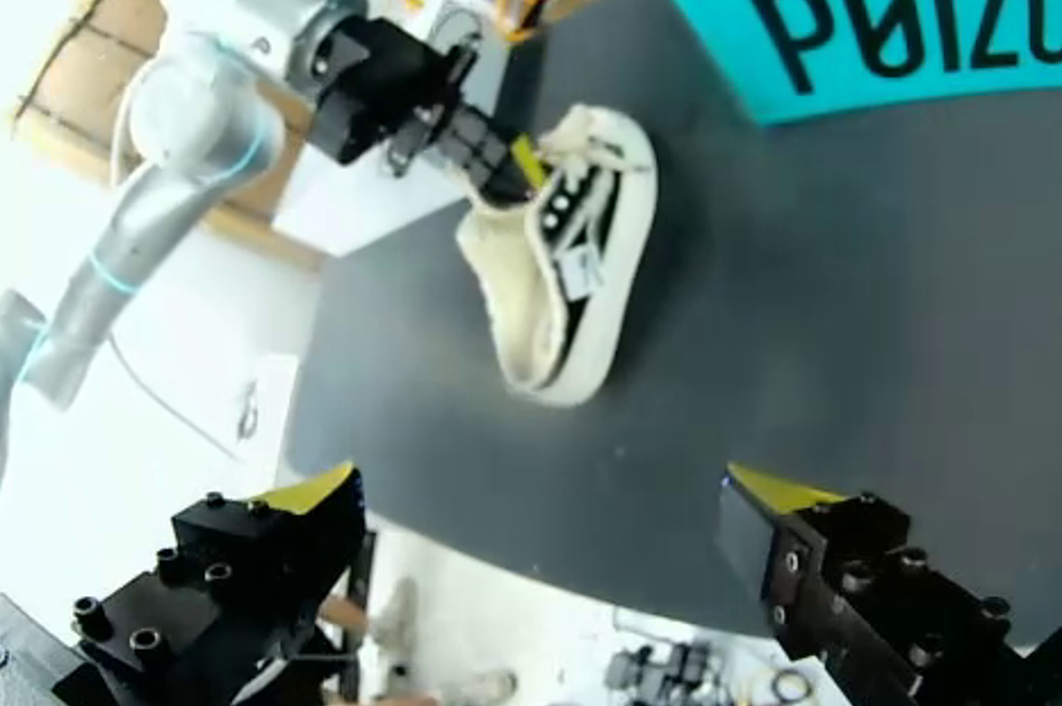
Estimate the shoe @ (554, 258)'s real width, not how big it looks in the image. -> 13.5 cm
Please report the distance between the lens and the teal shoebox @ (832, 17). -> 21.6 cm
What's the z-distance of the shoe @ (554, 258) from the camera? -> 32.1 cm
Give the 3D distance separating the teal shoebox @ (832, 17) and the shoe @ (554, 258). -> 24.6 cm
